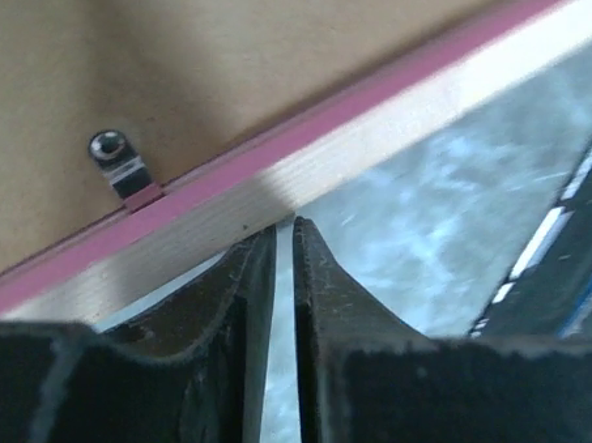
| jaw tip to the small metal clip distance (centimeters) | 5.1 |
